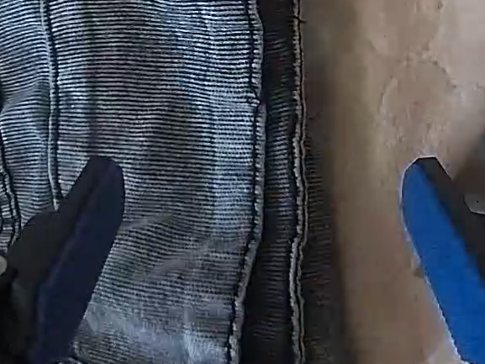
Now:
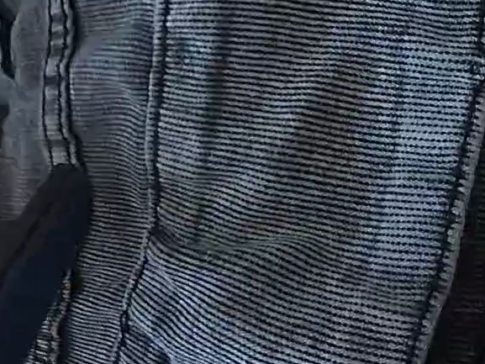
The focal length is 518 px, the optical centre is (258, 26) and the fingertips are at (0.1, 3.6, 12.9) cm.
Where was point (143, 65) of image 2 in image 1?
[45, 112]
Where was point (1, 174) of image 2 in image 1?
out of view
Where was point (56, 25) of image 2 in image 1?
out of view
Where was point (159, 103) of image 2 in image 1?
[56, 137]
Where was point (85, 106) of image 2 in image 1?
[12, 147]
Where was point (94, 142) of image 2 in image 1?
[20, 173]
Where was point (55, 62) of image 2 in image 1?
out of view
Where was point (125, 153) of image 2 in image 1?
[39, 177]
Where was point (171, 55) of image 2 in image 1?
[62, 103]
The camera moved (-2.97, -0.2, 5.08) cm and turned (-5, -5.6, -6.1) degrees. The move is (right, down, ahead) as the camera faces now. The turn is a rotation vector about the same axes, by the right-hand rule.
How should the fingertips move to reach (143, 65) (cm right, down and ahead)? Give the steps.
In image 1: (45, 112)
Lens distortion: too large to triangulate
Depth by eye ≈ 11.5 cm
Right of the camera = (x - centre x) × depth / focal length = (143 - 258) × 11.5 / 518 = -2.6 cm
Down from the camera = (y - centre y) × depth / focal length = (65 - 26) × 11.5 / 518 = 0.9 cm
Offset = (right, down, depth) - fingertips = (-2.6, 0.9, 11.5) - (0.1, 3.6, 12.9) = (-2.7, -2.7, -1.4) cm
Would the fingertips close on that exact spot? no
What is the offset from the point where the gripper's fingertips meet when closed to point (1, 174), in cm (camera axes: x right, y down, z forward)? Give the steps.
In image 1: out of view, so can't triangulate
Depth by eye ≈ 14.9 cm
Right of the camera ≈ -8.4 cm
Down from the camera ≈ 4.8 cm
Offset = (right, down, depth) - fingertips = (-8.4, 4.8, 14.9) - (0.1, 3.6, 12.9) = (-8.5, 1.2, 2.0) cm
Would the fingertips close on that exact spot? no
